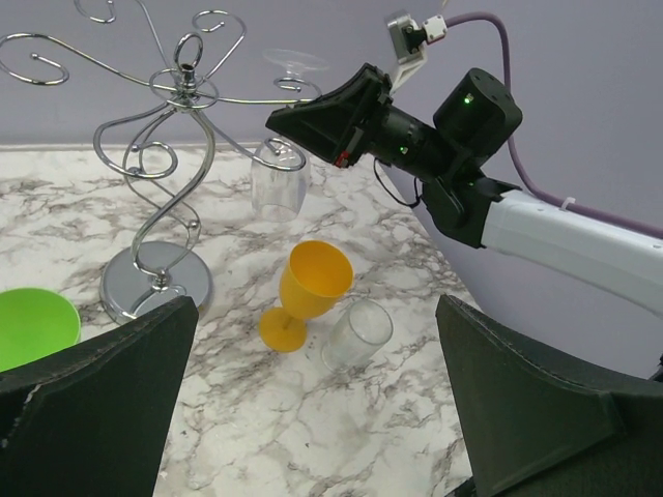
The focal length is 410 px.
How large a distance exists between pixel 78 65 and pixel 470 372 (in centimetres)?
69.6

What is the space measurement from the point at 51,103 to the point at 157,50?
180 millimetres

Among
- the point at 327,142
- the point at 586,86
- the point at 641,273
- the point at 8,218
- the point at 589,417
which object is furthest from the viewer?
the point at 586,86

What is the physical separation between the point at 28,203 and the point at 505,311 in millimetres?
839

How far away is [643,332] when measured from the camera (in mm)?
629

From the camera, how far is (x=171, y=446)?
0.463 metres

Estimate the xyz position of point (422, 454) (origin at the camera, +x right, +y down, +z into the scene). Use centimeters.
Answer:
(12.5, 28.7, 57.6)

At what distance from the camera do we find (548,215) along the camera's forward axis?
36.0 cm

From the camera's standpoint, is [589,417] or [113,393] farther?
[113,393]

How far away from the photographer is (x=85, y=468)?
0.275 ft

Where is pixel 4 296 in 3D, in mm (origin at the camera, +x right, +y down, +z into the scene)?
(-280, 37, 340)

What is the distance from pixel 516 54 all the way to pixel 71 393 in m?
0.827

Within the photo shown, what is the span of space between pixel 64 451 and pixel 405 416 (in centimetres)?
58.5

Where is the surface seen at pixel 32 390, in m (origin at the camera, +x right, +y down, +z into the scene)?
(-0.053, 0.024, 0.070)

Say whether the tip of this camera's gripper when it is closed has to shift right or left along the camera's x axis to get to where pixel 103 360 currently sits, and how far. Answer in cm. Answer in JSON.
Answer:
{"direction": "left", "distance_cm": 4.5}

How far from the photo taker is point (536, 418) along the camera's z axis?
0.256 feet

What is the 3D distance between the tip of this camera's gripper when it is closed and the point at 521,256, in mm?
302

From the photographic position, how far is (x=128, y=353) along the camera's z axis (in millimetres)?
101

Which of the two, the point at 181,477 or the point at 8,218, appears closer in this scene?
the point at 181,477

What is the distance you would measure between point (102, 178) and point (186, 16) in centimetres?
28.5

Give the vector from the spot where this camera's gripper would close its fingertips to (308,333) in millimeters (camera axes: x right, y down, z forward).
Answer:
(-34, 104, 475)

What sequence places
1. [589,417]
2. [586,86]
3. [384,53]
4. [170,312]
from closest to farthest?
[589,417] < [170,312] < [586,86] < [384,53]

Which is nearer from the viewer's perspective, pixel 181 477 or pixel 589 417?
pixel 589 417

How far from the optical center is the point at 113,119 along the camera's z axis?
26.72 inches

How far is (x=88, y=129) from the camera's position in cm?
67.1

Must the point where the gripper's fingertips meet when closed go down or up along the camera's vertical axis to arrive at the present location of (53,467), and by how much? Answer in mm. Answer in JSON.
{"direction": "down", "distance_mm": 21}

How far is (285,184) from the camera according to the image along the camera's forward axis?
1.501 ft
